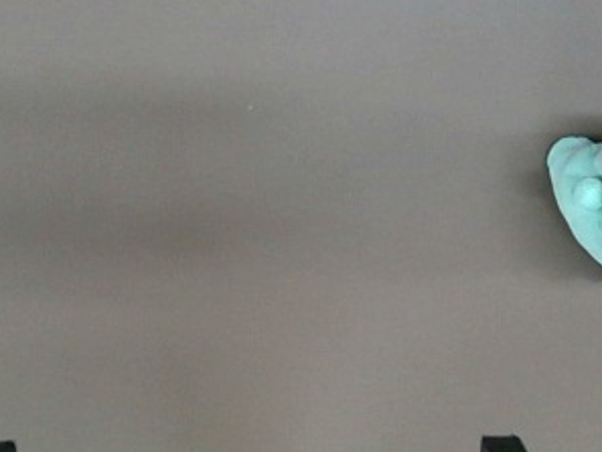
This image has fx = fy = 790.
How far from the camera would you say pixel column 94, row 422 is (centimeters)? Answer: Roughly 70.5 centimeters.
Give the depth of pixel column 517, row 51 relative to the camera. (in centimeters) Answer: Its depth is about 60.3 centimeters.
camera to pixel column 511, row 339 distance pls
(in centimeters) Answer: 67.9 centimeters, roughly.
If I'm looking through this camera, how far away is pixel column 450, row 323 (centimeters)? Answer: That's 67.5 centimeters.
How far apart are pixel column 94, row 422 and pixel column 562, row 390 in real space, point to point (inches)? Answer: It comes to 16.2 inches.
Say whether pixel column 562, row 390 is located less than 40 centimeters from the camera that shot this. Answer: no
